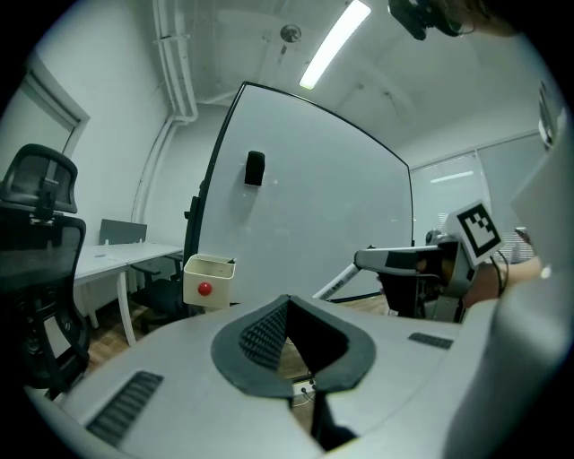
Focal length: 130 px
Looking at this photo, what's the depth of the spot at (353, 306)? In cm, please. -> 207.7
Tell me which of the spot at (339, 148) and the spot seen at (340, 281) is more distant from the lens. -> spot at (339, 148)
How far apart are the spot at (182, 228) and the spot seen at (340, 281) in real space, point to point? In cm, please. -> 216.2
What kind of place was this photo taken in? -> It looks like an indoor office or lab with white walls and desks.
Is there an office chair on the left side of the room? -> Yes, a black office chair is on the left.
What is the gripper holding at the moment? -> Nothing
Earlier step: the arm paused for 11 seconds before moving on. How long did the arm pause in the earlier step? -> 11 seconds
